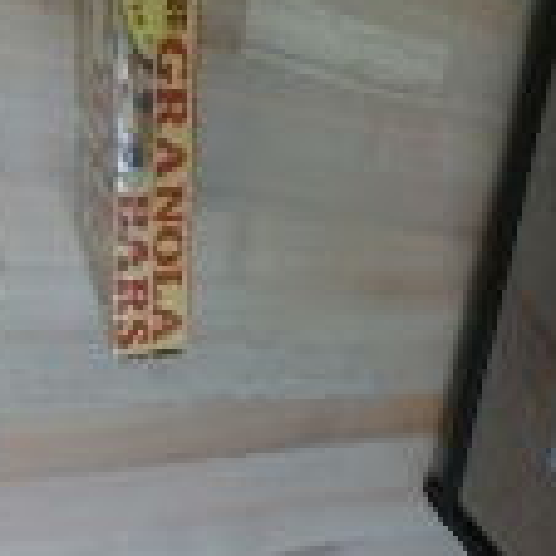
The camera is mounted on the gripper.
When pixel (524, 263) and pixel (292, 81) are compared by distance to the camera, the closer is pixel (292, 81).
The distance between the camera and pixel (341, 435) comes out to 53 centimetres.
Measured point to point, pixel (341, 435) and pixel (366, 204) are 15 centimetres apart.
The real-world distance between pixel (499, 273) and pixel (258, 489) is approximately 25 centimetres.
The range from the camera to pixel (499, 273) is 53 centimetres.
